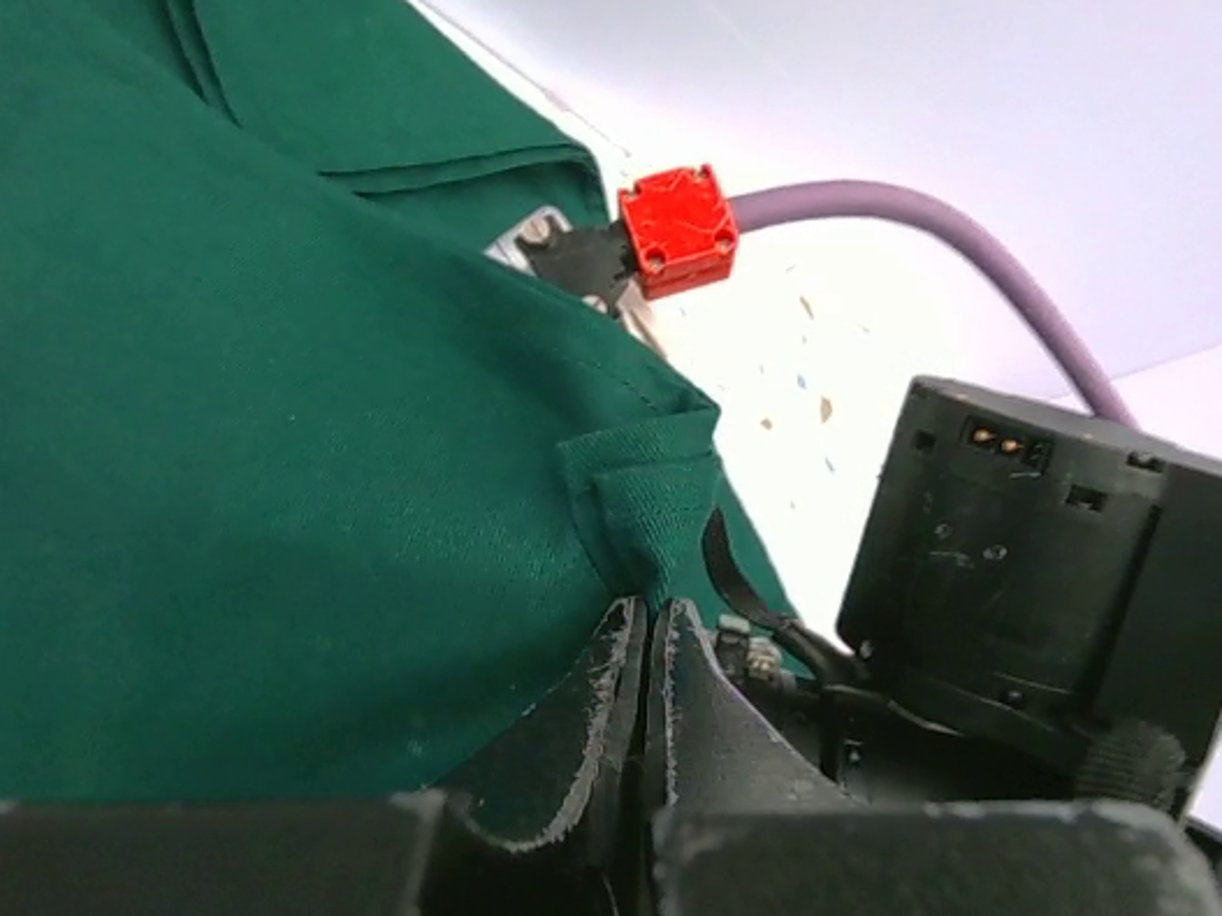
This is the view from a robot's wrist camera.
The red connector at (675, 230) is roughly 1.9 cm across.
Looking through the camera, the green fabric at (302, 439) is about 16.3 cm away.
